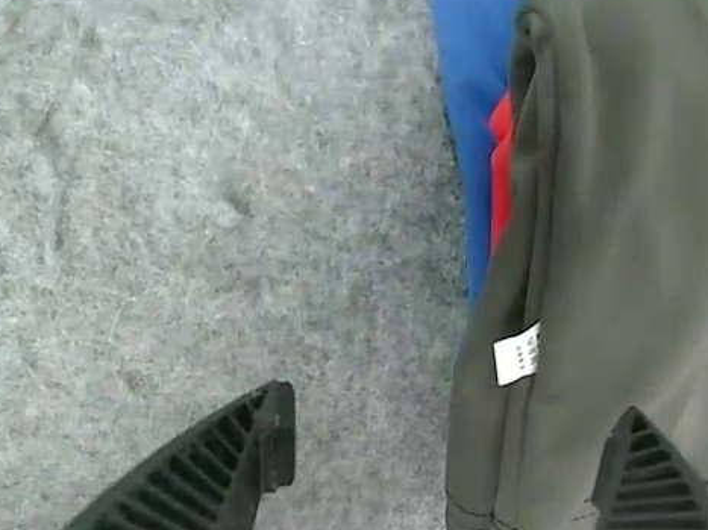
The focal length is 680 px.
Input: I want to know how far pixel (632, 38) is from the camera. I need it in m. Format: JSON
Output: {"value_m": 0.17}
Input: Which object lies further away from the lens, pixel (569, 494) or pixel (196, 238)? Format: JSON
Output: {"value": "pixel (196, 238)"}
Input: Estimate depth: pixel (467, 74). I need it in m. Format: JSON
Output: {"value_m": 0.23}
Input: Say the depth of pixel (244, 17). I need it in m. Format: JSON
Output: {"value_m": 0.23}
Input: what is distance of pixel (25, 97) to the camera
I need it in m. Format: JSON
Output: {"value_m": 0.23}
